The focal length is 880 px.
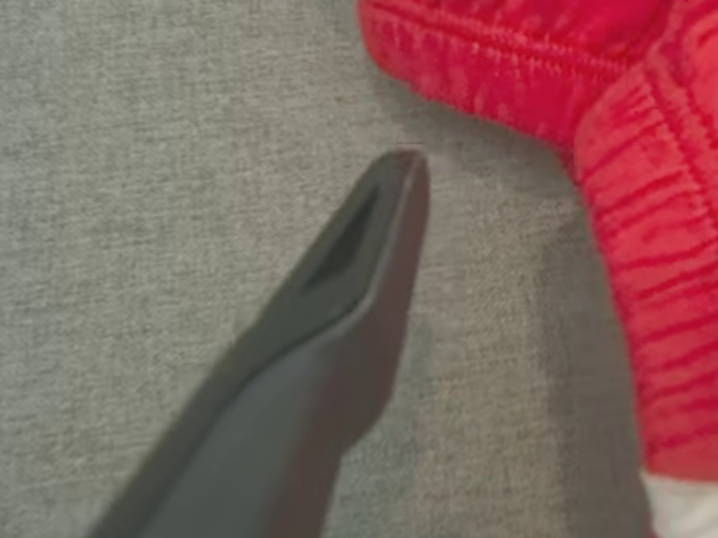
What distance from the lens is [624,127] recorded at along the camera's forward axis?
11.2 cm

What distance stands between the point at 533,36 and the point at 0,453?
0.115m

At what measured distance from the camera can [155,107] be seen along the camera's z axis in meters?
0.186

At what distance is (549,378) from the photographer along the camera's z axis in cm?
16.0

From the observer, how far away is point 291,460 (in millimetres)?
76

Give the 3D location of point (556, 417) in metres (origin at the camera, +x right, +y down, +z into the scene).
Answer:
(0.036, 0.027, 0.158)

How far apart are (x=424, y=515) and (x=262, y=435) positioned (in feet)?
0.288

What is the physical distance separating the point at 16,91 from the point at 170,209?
0.043 m

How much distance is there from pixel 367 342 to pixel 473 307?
0.080m

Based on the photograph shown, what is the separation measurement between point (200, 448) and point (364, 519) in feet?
0.292

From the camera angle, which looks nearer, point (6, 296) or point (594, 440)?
point (594, 440)

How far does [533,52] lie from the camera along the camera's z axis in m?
0.136

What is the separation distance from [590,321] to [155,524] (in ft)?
0.349

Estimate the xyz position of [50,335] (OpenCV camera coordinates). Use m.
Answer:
(-0.053, 0.011, 0.175)

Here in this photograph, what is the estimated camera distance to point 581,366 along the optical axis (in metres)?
0.159

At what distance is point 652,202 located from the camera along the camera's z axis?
107mm

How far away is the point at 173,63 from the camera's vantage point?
0.189 metres

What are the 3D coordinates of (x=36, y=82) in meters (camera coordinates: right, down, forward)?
(-0.064, -0.039, 0.191)

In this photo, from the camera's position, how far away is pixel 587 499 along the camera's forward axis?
0.505ft
